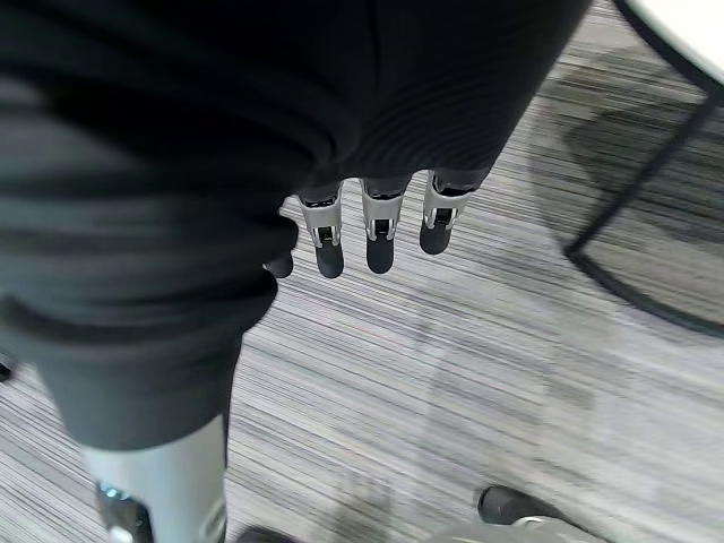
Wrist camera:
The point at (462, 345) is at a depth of 24 inches.
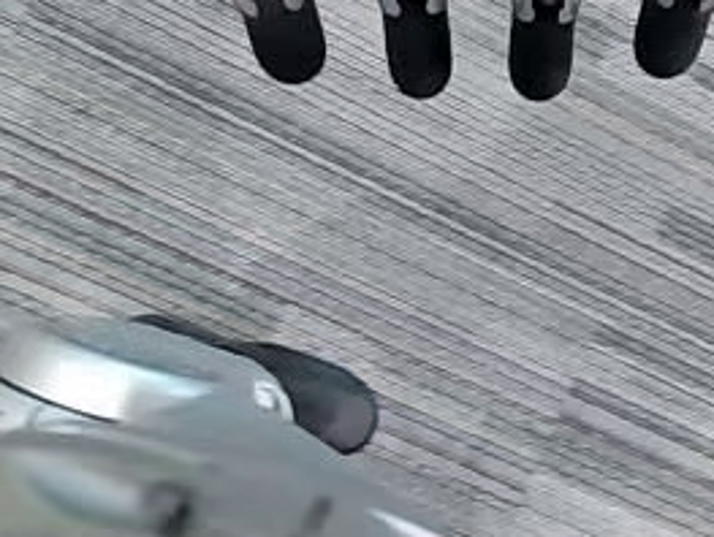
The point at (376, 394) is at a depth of 24 inches.
